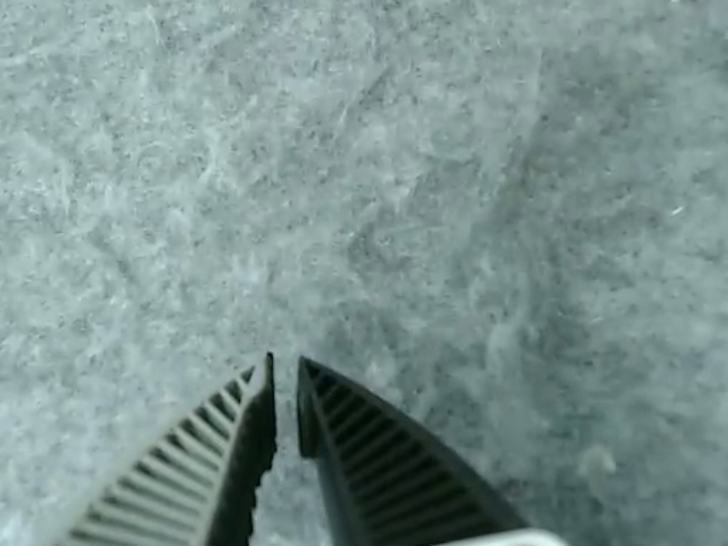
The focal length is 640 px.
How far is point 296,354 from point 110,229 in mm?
65

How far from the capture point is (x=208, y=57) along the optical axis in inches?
7.54

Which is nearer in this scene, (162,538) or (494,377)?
(162,538)

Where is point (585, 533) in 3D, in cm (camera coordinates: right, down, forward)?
(4.9, 5.8, 14.5)

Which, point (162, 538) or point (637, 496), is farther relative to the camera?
point (637, 496)

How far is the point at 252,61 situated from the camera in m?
0.189

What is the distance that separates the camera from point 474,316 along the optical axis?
0.525ft

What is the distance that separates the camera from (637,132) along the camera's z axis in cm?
16.9

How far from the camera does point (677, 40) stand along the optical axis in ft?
0.575

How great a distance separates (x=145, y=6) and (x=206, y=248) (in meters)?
0.086

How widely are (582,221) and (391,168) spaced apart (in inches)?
2.00

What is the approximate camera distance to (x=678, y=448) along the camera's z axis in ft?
0.485

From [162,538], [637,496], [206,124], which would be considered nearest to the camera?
[162,538]

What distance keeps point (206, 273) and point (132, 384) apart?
34 millimetres

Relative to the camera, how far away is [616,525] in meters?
0.145

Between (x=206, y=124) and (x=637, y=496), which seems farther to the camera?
(x=206, y=124)

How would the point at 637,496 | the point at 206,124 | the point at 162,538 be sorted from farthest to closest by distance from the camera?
the point at 206,124 > the point at 637,496 > the point at 162,538

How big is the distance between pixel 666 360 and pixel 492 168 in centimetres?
6.3

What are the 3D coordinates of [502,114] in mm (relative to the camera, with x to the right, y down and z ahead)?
(37, -43, 175)

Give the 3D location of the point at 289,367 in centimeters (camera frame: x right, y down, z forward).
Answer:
(-1.9, 2.4, 16.1)

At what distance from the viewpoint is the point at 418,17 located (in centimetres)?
18.7

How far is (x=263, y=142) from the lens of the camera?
180 millimetres

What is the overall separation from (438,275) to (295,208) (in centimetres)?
4.3
